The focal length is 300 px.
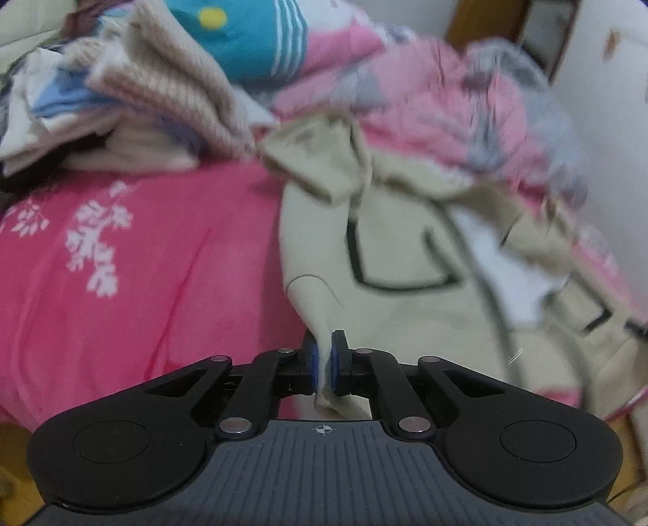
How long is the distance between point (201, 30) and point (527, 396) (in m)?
0.63

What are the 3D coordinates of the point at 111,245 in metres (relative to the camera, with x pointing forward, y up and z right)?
(0.221, 0.019, -0.190)

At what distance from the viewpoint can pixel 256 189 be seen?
1.133 feet

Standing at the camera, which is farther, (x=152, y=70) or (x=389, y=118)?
(x=389, y=118)

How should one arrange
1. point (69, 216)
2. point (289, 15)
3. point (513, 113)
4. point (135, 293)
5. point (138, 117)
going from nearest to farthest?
point (135, 293) → point (69, 216) → point (138, 117) → point (289, 15) → point (513, 113)

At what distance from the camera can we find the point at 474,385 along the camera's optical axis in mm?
77

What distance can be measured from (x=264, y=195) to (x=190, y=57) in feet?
0.64

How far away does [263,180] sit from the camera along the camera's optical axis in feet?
1.20

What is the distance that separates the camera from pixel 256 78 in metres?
0.52

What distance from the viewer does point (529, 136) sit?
61.4cm

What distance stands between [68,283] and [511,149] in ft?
2.75

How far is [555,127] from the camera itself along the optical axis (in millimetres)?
629

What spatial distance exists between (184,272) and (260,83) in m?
0.49

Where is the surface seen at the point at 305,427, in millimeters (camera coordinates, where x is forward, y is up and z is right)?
(61, -36, -4)

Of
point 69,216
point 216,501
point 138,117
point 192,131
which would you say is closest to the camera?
point 216,501

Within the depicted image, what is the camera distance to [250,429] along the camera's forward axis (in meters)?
0.06

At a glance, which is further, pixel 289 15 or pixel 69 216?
pixel 289 15

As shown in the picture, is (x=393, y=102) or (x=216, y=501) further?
(x=393, y=102)

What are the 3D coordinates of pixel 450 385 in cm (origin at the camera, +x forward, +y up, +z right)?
(7.5, -3.3, 3.5)

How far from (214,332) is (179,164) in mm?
233

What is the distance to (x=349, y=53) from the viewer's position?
59.5 centimetres

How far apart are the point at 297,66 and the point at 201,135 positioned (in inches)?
13.37

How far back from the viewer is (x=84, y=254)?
0.20m
